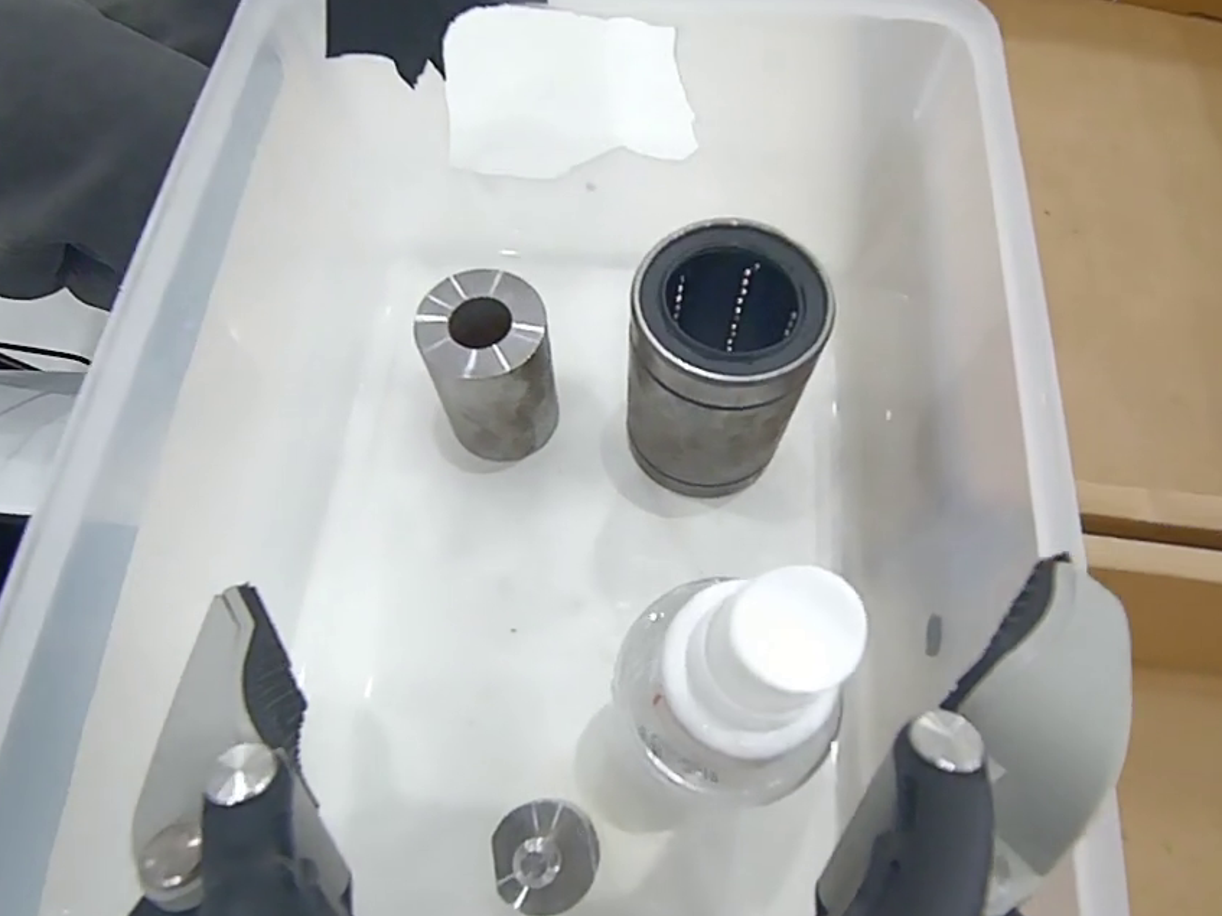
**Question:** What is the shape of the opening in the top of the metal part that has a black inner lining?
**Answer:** The opening is circular.

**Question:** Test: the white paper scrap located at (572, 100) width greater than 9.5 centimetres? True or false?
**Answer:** False.

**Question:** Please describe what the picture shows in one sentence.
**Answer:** The picture shows a pale plastic bin containing several cylindrical metal parts, a clear bottle with a white cap and a torn piece of white paper, with two gripper fingers visible in the foreground.

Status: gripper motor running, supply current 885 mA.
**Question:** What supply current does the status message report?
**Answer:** The status message reports a supply current of 885 mA.

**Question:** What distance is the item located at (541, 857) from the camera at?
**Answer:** The distance from the camera to the item located at (541, 857) is 15.6 centimetres.

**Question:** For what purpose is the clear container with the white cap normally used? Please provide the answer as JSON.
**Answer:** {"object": "clear container with a white cap", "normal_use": "holding and storing contents such as liquids"}

